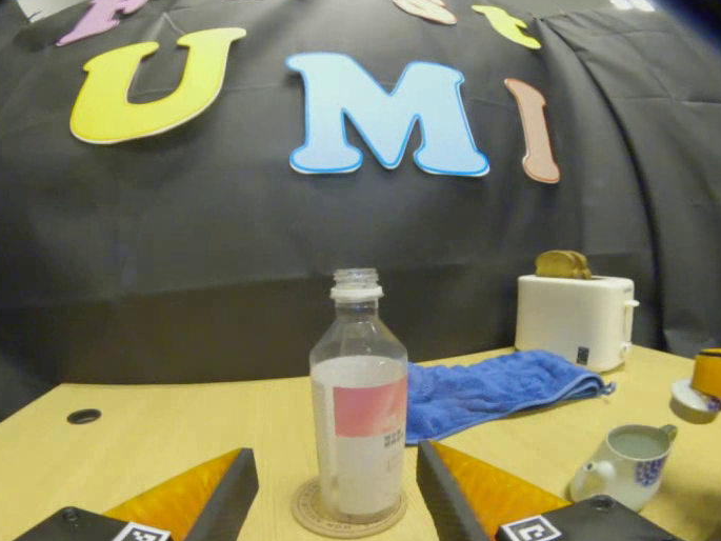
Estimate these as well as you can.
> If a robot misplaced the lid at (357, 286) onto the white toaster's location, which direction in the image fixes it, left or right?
left
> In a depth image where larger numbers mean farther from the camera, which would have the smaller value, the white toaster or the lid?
the lid
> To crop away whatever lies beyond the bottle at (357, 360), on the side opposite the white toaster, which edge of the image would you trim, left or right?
left
